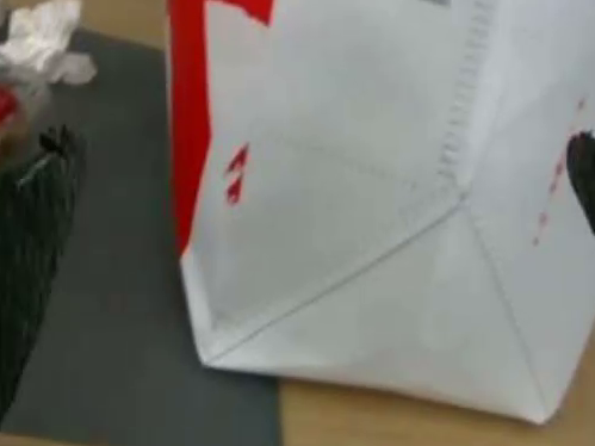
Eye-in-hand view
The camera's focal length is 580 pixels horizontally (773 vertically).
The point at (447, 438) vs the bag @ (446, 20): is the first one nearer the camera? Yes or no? No.
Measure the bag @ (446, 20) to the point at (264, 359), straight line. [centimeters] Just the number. 14.9
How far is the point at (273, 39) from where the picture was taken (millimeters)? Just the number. 251
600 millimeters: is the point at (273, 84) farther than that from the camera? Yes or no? No.
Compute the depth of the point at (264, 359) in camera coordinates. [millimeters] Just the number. 294
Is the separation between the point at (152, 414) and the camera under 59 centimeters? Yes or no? Yes.
